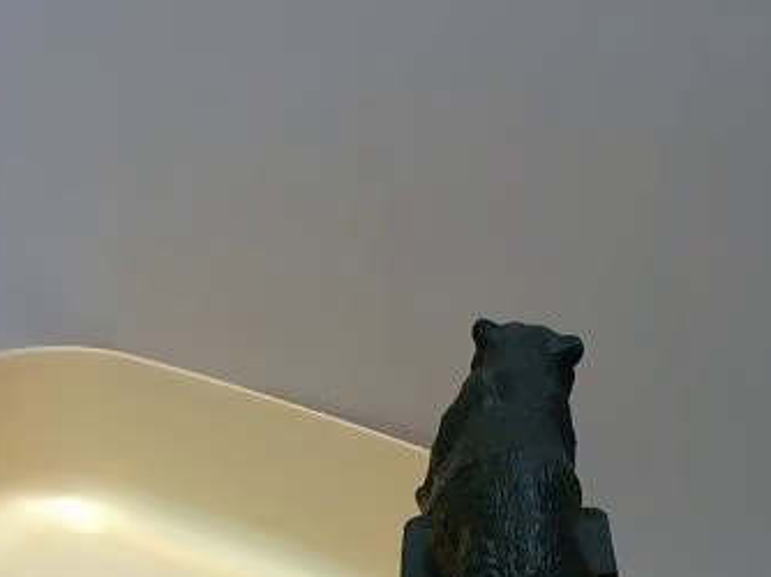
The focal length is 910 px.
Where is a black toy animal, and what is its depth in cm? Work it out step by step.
Position in the image: (499, 492)
Edges: (428, 528), (577, 517)
Size in pixels = sqrt((577 - 428)**2 + (528 - 517)**2) = 149 px
Actual size ~ 2.5 cm
Depth = focal length * actual size / size in pixels = 910 * 2.5 / 149 = 15.3 cm
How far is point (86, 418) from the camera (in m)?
0.415
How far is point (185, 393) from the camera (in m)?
0.401
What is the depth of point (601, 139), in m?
0.313
